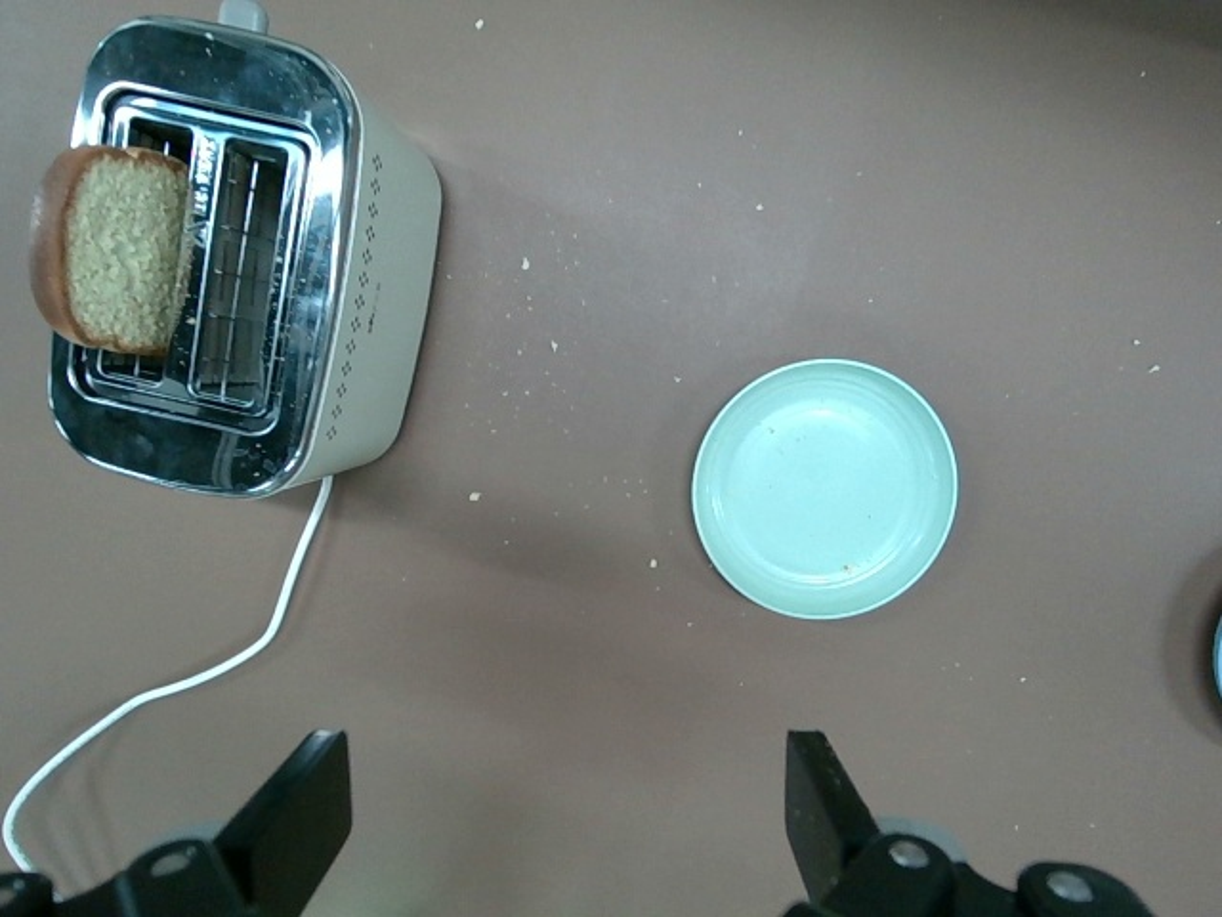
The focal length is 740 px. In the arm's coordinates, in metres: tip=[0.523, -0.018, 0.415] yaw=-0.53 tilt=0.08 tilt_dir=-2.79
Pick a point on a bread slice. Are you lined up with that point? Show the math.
Bread slice: pixel (107, 218)
Spot straight below the gripper: (632, 464)
Error right in the image ≈ -0.252 m
Error up in the image ≈ 0.157 m
Image right, in the arm's axes = (cos(yaw), sin(yaw)) = (cos(-0.53), sin(-0.53)) = (0.863, -0.506)
Image up, in the arm's axes = (-sin(yaw), cos(yaw)) = (0.506, 0.863)
Move = error right × image right + error up × image up = -0.252 × (0.863, -0.506) + 0.157 × (0.506, 0.863) = (-0.138, 0.263) m
Target = tip + move = (0.523, -0.018) + (-0.138, 0.263) = (0.385, 0.245) m
Distance to move = √((-0.138)² + 0.263²) = 0.297 m
Lined up (within 0.02 m)? 0.297 ≥ 0.02, so no
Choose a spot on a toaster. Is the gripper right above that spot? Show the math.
Toaster: pixel (277, 390)
Spot straight below the gripper: (632, 464)
Error right in the image ≈ -0.187 m
Error up in the image ≈ 0.069 m
Image right, in the arm's axes = (cos(yaw), sin(yaw)) = (cos(-0.53), sin(-0.53)) = (0.863, -0.506)
Image up, in the arm's axes = (-sin(yaw), cos(yaw)) = (0.506, 0.863)
Move = error right × image right + error up × image up = -0.187 × (0.863, -0.506) + 0.069 × (0.506, 0.863) = (-0.126, 0.154) m
Target = tip + move = (0.523, -0.018) + (-0.126, 0.154) = (0.397, 0.136) m
Distance to move = √((-0.126)² + 0.154²) = 0.199 m
Lined up (within 0.02 m)? 0.199 ≥ 0.02, so no
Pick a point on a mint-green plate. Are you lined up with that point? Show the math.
Mint-green plate: pixel (825, 482)
Spot straight below the gripper: (632, 464)
Error right in the image ≈ 0.149 m
Error up in the image ≈ -0.015 m
Image right, in the arm's axes = (cos(yaw), sin(yaw)) = (cos(-0.53), sin(-0.53)) = (0.863, -0.506)
Image up, in the arm's axes = (-sin(yaw), cos(yaw)) = (0.506, 0.863)
Move = error right × image right + error up × image up = 0.149 × (0.863, -0.506) + (-0.015) × (0.506, 0.863) = (0.121, -0.088) m
Target = tip + move = (0.523, -0.018) + (0.121, -0.088) = (0.644, -0.106) m
Distance to move = √(0.121² + (-0.088)²) = 0.150 m
Lined up (within 0.02 m)? 0.150 ≥ 0.02, so no
